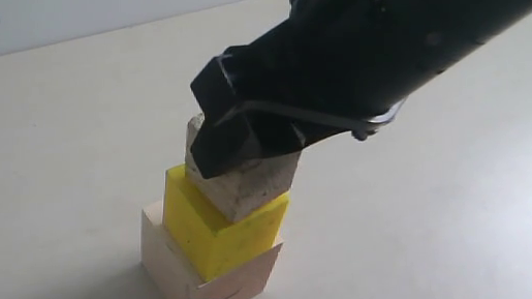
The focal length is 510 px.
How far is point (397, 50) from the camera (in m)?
0.20
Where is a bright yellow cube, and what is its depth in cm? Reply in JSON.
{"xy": [216, 245], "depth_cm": 32.1}
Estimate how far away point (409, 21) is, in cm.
18.9
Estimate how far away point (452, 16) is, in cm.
18.1
